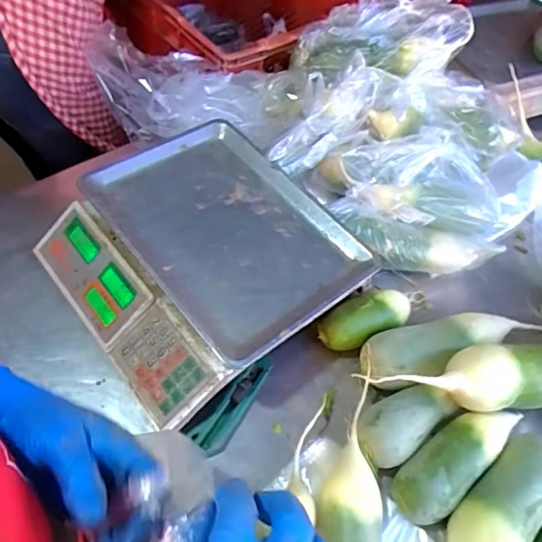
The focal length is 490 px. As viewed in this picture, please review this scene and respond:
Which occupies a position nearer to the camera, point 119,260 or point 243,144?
point 119,260

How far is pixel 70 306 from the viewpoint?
2.085 ft

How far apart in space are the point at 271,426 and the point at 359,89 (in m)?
0.481

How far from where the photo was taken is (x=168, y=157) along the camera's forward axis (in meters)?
0.688

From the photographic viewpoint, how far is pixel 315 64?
2.658 feet

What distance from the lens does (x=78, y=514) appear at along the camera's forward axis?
0.266m

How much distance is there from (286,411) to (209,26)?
3.466 feet

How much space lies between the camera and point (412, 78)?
0.736m

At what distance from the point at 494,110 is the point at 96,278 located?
0.613 m

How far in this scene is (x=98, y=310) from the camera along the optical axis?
60.9 centimetres

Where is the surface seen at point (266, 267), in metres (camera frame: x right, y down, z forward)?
(-0.006, -0.004, 0.610)

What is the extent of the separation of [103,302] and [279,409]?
0.823ft

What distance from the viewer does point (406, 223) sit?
0.722m

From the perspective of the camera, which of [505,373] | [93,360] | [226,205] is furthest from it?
[226,205]

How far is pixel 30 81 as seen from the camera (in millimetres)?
801

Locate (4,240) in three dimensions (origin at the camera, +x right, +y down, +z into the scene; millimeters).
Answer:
(-372, -42, 689)

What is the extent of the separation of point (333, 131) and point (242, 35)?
0.664 m

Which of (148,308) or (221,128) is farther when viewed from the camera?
(221,128)

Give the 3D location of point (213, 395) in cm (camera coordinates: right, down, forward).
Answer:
(-6.4, 14.0, 55.6)

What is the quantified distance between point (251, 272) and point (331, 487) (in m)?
0.256

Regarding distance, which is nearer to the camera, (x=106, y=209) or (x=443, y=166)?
(x=106, y=209)

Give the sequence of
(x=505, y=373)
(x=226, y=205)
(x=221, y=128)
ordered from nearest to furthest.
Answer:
1. (x=505, y=373)
2. (x=226, y=205)
3. (x=221, y=128)

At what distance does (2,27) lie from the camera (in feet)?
2.460
